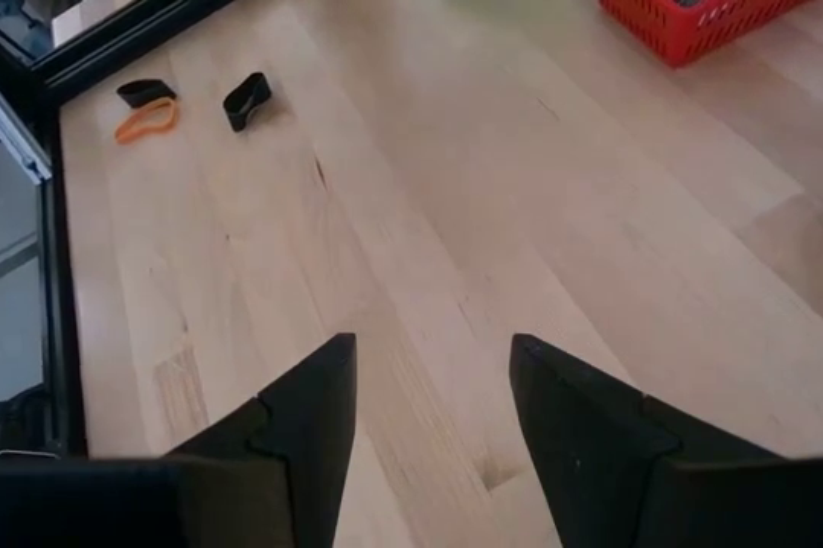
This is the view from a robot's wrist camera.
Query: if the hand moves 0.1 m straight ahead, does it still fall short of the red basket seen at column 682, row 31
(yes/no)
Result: Yes.
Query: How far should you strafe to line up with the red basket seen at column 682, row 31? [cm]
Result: Right 16.5 cm.
